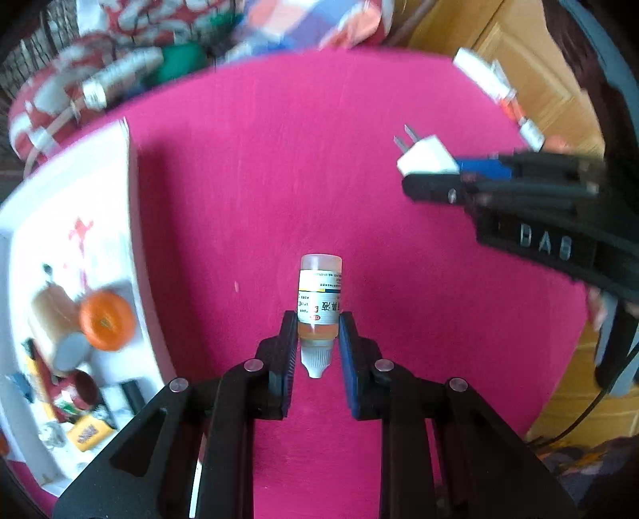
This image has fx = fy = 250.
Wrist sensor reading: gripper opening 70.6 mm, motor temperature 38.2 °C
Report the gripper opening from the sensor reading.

The gripper opening is 70.6 mm.

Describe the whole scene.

A black two-jawed gripper reaches over a bright pink surface, with a small labelled bottle between its jaws. On the left is a white box holding assorted items, including a round orange object. Another black robotic gripper reaches in from the right, near a white plug, and patterned fabric is bundled at the top left.

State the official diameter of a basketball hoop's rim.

18 inches (about 46 cm)

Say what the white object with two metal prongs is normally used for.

Plugging into a power outlet

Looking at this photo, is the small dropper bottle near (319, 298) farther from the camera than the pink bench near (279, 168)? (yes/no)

No.

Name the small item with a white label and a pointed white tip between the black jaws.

A small dropper bottle

